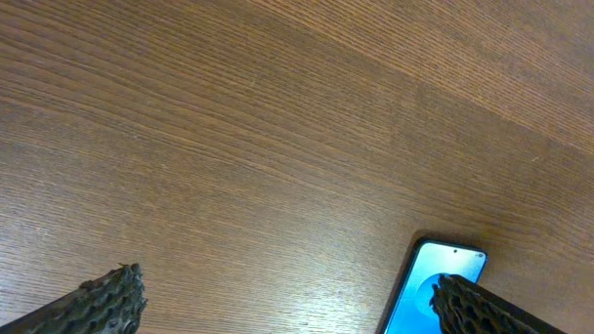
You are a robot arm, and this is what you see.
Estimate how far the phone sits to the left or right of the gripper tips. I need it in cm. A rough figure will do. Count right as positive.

11

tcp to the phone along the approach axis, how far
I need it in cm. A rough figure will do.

13

